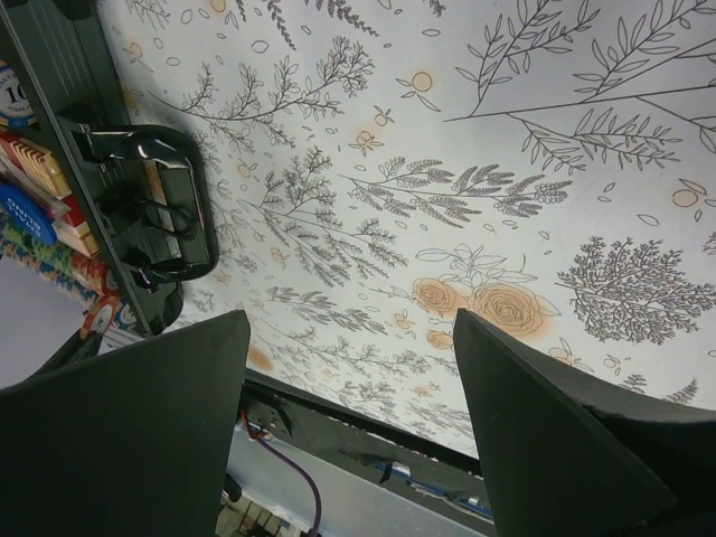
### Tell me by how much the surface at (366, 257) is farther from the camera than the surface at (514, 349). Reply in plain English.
Along the depth axis, the surface at (366, 257) lies beyond the surface at (514, 349) by 16.4 centimeters.

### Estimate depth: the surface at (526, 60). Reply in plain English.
The depth of the surface at (526, 60) is 15.5 centimeters.

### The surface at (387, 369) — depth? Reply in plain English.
Looking through the camera, the surface at (387, 369) is about 33.8 centimeters away.

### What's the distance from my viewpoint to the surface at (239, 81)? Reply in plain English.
The z-distance from the camera to the surface at (239, 81) is 22.7 centimeters.

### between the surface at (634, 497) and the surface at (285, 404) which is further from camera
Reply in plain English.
Checking the surface at (634, 497) against the surface at (285, 404), the farther from the camera turns out to be the surface at (285, 404).

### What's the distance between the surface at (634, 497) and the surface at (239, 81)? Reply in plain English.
The straight-line distance between the surface at (634, 497) and the surface at (239, 81) is 23.4 centimeters.

